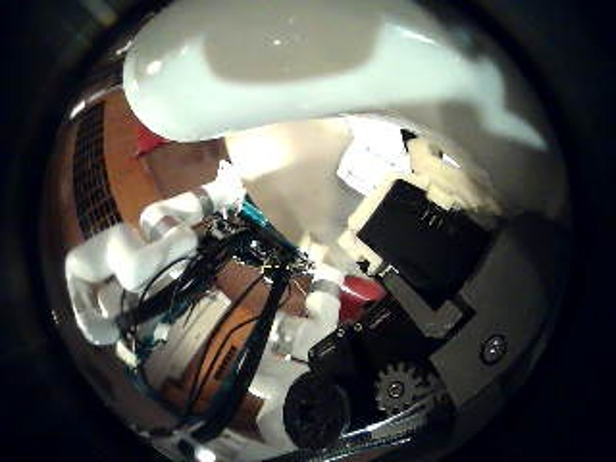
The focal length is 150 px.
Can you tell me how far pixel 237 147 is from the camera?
32.7 cm

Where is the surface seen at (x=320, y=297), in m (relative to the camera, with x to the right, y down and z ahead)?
(0.036, 0.185, 0.361)

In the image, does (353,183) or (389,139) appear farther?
(353,183)

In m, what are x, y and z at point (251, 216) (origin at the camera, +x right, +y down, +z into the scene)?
(-0.217, -0.042, 0.549)

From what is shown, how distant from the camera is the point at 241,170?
1.174ft

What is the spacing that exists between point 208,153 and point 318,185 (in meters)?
1.728

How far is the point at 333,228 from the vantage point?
367 mm

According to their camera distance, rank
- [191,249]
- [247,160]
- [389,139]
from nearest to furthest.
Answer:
[389,139] < [191,249] < [247,160]

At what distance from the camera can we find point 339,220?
35.1cm

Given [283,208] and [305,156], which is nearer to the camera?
[305,156]

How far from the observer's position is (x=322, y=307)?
34.4 centimetres

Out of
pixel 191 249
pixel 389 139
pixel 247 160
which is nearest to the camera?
pixel 389 139

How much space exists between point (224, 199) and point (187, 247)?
0.700 feet

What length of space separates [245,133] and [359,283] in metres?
1.075

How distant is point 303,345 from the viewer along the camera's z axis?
26.4 cm

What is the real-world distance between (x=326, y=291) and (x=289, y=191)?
279 mm

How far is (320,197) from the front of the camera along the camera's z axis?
0.336 metres

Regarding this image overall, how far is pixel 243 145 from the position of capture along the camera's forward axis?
321 millimetres

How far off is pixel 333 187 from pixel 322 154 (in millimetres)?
75

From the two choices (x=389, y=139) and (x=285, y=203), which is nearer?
(x=389, y=139)

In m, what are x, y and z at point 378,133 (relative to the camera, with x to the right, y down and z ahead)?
(0.121, -0.159, 0.206)

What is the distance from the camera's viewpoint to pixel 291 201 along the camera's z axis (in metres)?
0.363

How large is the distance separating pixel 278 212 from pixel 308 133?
21.4 centimetres
